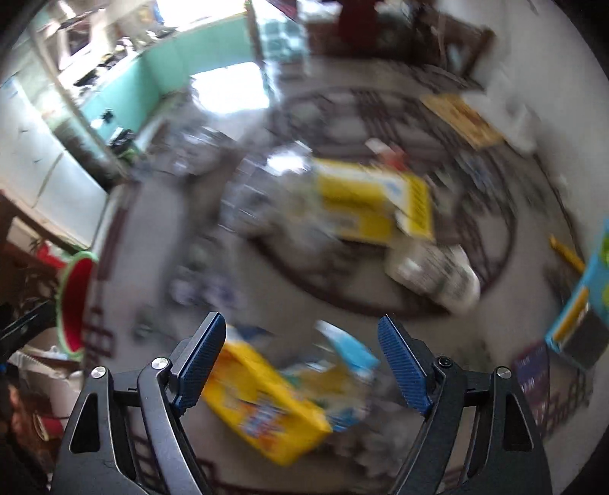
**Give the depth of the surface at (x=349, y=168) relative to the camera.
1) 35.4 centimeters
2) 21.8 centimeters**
2) 21.8 centimeters

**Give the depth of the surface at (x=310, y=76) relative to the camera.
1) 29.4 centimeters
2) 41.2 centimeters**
2) 41.2 centimeters

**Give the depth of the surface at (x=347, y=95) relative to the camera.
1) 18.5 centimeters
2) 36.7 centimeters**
2) 36.7 centimeters

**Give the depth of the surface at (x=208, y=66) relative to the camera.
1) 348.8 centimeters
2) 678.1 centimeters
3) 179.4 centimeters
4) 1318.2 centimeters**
3) 179.4 centimeters

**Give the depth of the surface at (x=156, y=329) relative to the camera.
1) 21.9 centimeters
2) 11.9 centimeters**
1) 21.9 centimeters

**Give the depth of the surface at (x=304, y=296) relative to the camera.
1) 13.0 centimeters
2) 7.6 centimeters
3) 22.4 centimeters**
3) 22.4 centimeters

